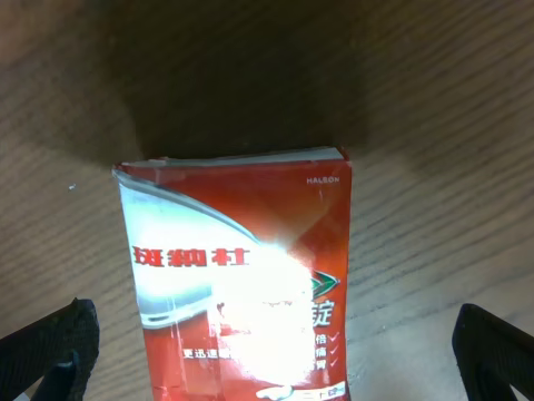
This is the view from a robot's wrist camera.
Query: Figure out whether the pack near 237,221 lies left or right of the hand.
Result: Should be left.
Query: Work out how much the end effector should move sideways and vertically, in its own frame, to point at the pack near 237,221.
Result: You'd move 11mm left and 22mm up.
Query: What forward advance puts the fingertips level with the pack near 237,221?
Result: 21mm forward.
